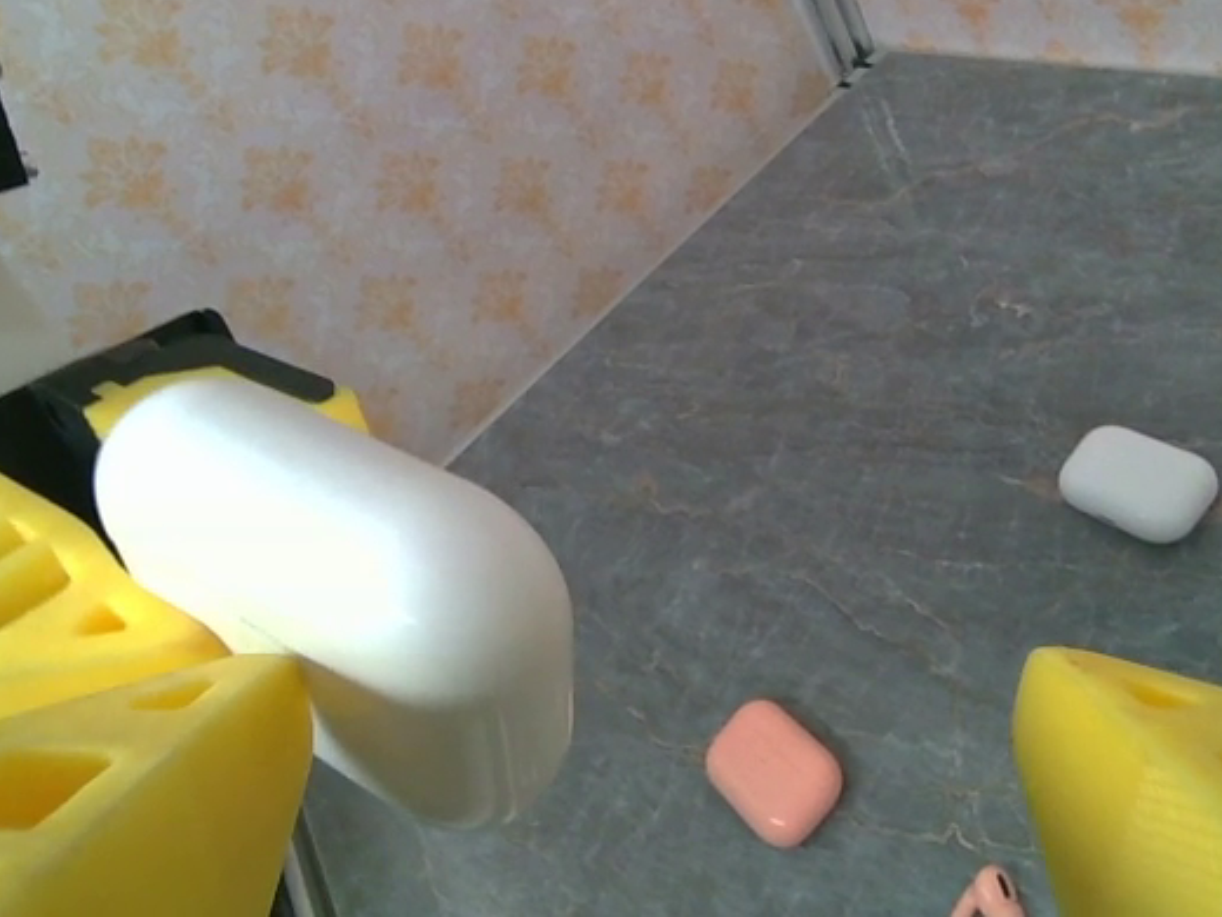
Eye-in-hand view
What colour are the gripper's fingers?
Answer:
The gripper's fingers are yellow.
depth from camera for the white pebble-like charging case seen at (x=348, y=591)
Answer:
3.3 in
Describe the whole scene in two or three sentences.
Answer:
A grey, marble-patterned surface holds a pink case, a white case and part of a pink earbud near the bottom edge. Yellow gripper fingers reach in from both sides, and a large white rounded object is close to the camera on the left. Behind the surface is a pale wall with an orange floral pattern.
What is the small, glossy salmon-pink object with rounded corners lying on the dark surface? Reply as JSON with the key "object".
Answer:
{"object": "earbud charging case"}
Hey, how wide's the closed salmon-pink case seen at (x=774, y=772)?
Answer:
2.2 in
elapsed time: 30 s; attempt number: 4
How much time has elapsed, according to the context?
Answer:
30 seconds
